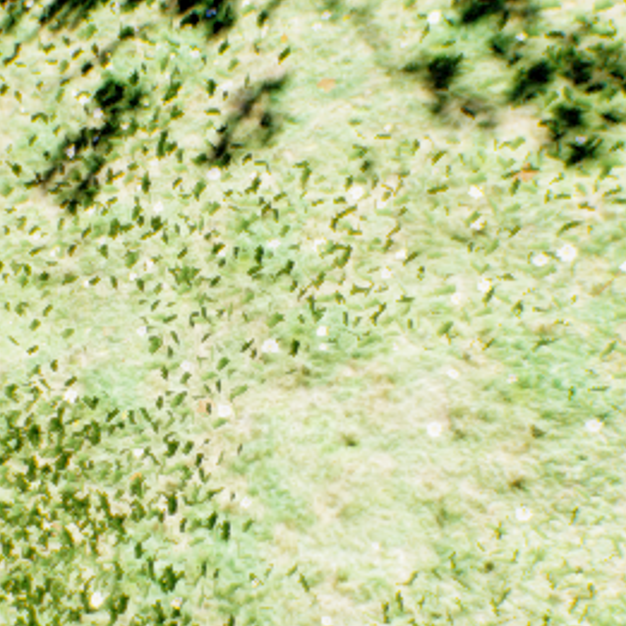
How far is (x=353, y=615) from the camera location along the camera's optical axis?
3.91 meters

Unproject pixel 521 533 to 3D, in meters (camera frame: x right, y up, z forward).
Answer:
(1.01, -1.11, 3.91)

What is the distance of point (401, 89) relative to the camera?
213 inches

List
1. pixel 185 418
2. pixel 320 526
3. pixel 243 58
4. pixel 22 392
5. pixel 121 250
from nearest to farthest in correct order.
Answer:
pixel 320 526, pixel 185 418, pixel 22 392, pixel 121 250, pixel 243 58

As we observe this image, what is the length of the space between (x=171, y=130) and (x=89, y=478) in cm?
273

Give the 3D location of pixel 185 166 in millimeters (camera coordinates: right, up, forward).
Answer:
(-946, 1037, 5579)

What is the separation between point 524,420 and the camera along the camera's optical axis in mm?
4170

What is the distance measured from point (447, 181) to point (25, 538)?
3.45m

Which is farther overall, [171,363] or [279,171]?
[279,171]

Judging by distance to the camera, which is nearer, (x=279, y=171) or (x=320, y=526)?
(x=320, y=526)

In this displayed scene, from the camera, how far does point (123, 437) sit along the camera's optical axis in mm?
4733

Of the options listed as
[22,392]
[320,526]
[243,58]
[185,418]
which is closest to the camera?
[320,526]

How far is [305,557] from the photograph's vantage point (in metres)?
4.10

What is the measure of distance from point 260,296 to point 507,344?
5.01 feet

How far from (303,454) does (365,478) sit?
39 centimetres

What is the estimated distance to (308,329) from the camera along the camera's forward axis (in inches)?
185

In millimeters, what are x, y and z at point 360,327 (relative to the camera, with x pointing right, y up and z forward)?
(256, -104, 4671)

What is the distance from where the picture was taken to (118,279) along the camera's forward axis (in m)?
5.34

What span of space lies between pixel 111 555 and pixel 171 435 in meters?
0.81

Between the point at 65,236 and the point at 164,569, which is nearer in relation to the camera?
the point at 164,569

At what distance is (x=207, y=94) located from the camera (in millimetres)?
5923

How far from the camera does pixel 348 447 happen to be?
14.2 ft

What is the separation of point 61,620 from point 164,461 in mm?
1128
